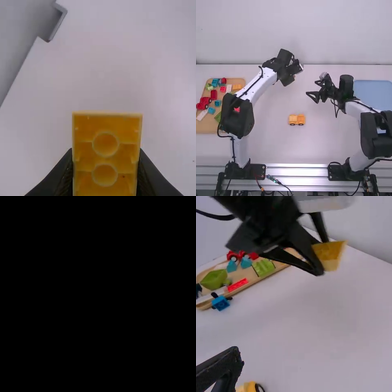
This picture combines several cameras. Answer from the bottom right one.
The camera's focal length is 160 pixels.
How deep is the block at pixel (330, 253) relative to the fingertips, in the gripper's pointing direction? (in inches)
4.6 in
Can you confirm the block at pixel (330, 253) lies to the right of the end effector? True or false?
True
